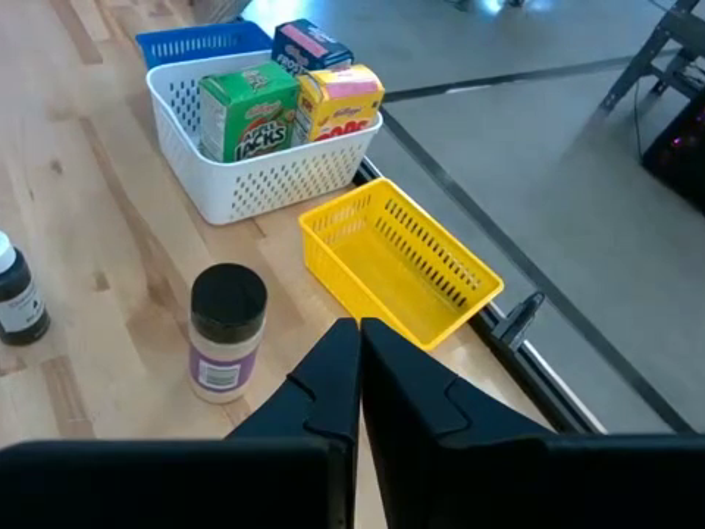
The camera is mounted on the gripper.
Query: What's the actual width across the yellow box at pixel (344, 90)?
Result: Approximately 8.2 centimetres.
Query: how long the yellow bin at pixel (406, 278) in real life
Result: Around 16.0 centimetres, longest side.
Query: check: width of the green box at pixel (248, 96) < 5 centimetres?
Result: no
